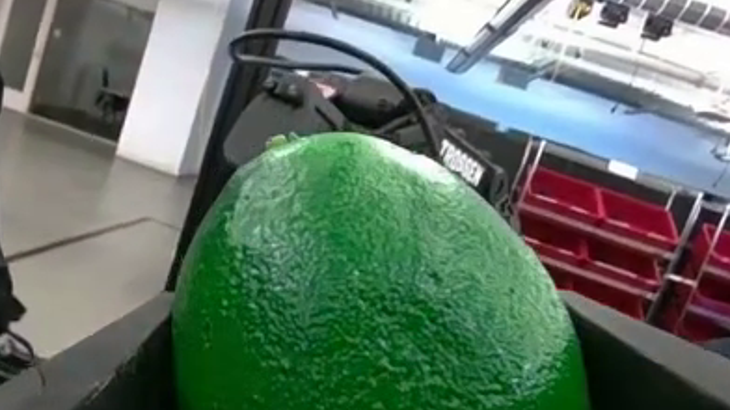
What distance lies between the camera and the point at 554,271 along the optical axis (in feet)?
13.73

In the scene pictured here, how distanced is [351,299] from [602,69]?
5269 millimetres

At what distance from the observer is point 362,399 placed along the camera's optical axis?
0.247 feet

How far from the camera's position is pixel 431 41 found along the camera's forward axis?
4.98 metres

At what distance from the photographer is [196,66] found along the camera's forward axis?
5374mm

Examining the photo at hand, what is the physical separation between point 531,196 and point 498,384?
14.313ft

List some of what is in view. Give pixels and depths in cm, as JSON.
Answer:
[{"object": "lime", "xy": [382, 343], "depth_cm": 7.7}]

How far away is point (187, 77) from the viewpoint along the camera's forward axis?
538.1cm

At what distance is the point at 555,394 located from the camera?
8.2 cm

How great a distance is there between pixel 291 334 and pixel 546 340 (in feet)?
0.12

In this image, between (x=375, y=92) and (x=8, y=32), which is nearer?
(x=375, y=92)

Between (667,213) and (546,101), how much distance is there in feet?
4.16

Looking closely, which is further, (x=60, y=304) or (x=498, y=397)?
(x=60, y=304)

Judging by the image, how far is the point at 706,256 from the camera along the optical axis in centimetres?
430.8

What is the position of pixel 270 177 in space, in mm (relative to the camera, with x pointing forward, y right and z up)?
(89, -14, 4)

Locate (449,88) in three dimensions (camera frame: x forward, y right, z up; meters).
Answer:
(5.054, 0.678, 0.954)

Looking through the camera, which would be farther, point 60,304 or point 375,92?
point 60,304

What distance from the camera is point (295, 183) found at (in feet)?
0.29
